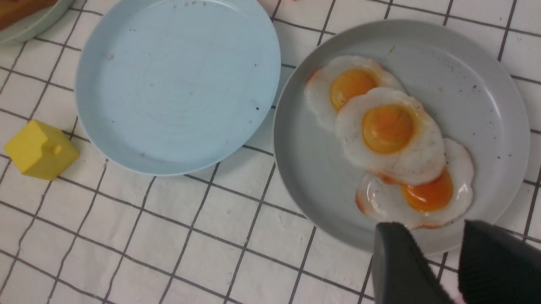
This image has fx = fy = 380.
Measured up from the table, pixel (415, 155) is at 20 mm.
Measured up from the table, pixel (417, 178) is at 20 mm.
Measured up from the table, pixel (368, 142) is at 19 mm.
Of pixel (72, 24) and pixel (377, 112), pixel (377, 112) is higher.
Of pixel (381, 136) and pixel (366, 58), pixel (366, 58) is lower.
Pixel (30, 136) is 34 mm above the table.
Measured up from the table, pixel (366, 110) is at 19 mm.
